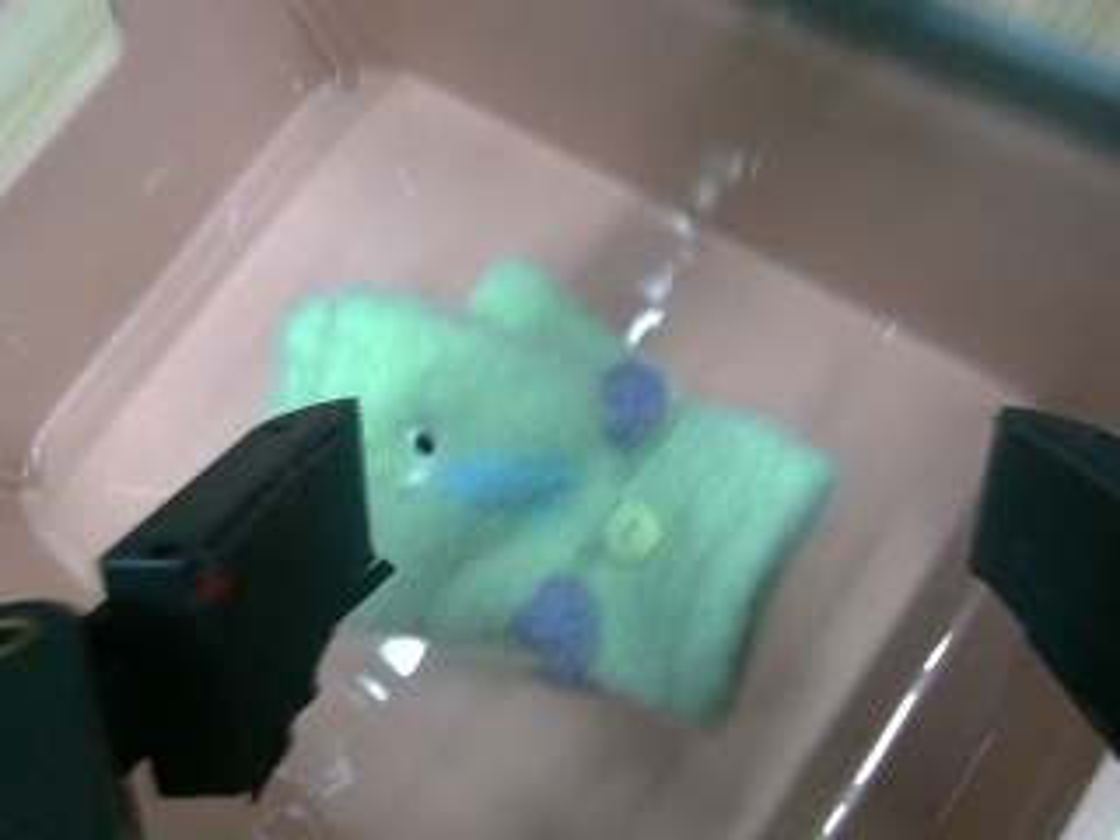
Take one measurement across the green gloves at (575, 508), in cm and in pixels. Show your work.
Physical size ≈ 10.9 cm
Opposite edges: (278, 365), (767, 601)
Size in the image = √((767 - 278)² + (601 - 365)²) = 543 px
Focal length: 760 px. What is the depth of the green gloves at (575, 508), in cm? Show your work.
Distance = focal length · physical size / size in the image = 760 · 10.9 / 543 = 15.3 cm
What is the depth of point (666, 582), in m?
0.146
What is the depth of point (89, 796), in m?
0.047
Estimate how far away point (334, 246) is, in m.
0.225
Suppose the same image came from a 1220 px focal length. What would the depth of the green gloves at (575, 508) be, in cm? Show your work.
Distance = focal length · physical size / size in the image = 1220 · 10.9 / 543 = 24.5 cm
